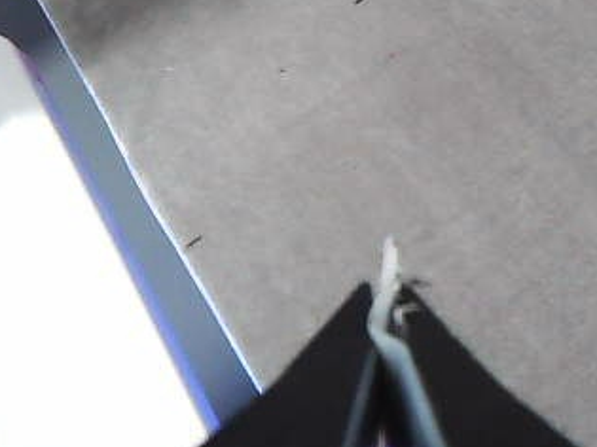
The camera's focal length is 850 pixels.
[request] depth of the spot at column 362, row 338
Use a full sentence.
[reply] Measured from the camera, the spot at column 362, row 338 is 10.9 centimeters away.
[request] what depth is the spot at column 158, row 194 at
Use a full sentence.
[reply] From the lens, the spot at column 158, row 194 is about 45.6 centimeters away.
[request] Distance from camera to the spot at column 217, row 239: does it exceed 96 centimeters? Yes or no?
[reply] no
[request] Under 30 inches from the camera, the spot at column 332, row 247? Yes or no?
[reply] yes
